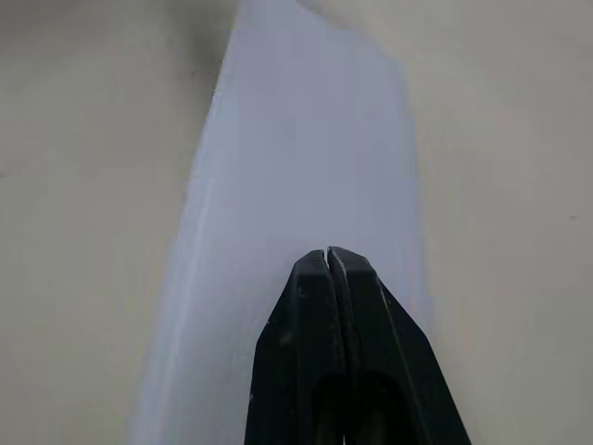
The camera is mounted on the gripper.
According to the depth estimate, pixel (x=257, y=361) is 63 mm from the camera.
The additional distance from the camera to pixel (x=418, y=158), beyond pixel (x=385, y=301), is 86 mm.
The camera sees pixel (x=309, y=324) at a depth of 64 mm.
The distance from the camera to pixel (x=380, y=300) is 68 mm.
